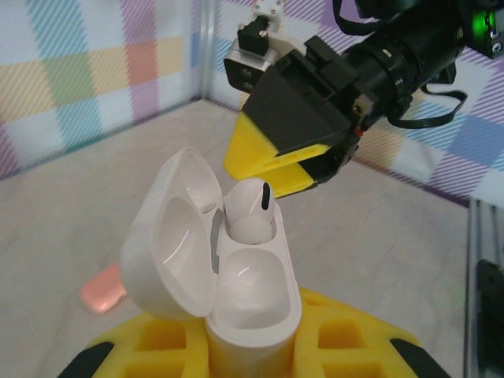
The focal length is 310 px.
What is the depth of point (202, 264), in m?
0.069
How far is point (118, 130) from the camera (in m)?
0.712
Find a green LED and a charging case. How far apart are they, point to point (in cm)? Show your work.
Green LED: pixel (482, 20), depth: about 20.2 cm
Charging case: pixel (254, 293), depth: about 7.1 cm
Offset in the image plane: about 20.4 cm
Depth offset = 20.2 - 7.1 = 13.1 cm
Straight-line distance = sqrt(offset in the image plane^2 + depth offset^2) = sqrt(20.4^2 + 13.1^2) = 24.2 cm
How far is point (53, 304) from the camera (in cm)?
35.9
